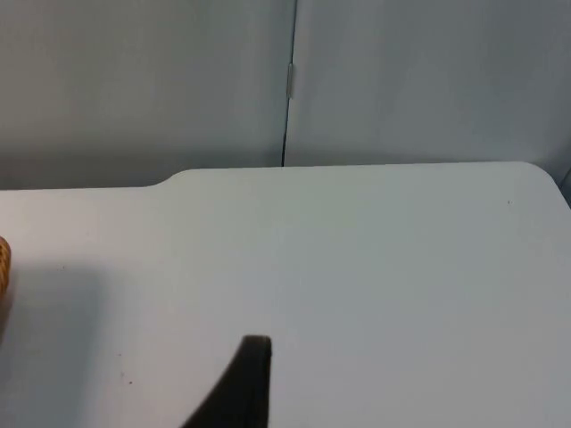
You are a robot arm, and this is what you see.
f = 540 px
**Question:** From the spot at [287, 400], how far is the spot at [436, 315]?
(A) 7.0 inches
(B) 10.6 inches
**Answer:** (A) 7.0 inches

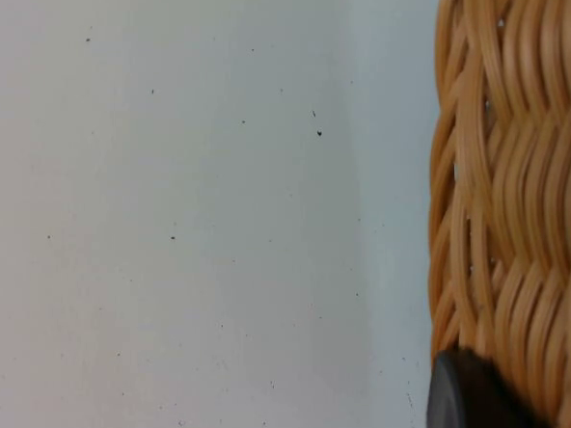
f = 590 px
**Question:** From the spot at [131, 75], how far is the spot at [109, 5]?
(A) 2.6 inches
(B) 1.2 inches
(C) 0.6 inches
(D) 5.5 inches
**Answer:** (B) 1.2 inches

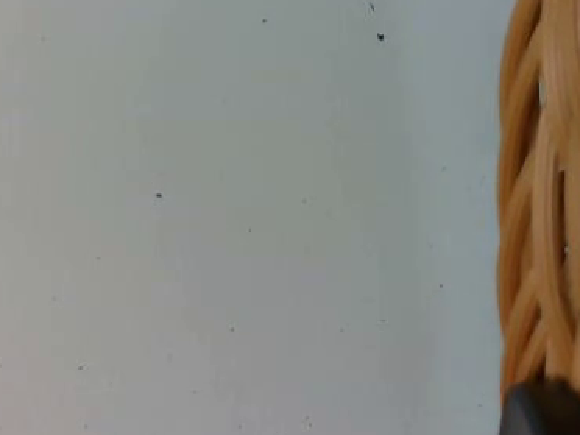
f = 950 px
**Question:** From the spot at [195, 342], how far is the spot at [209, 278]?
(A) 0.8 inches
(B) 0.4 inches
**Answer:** (A) 0.8 inches

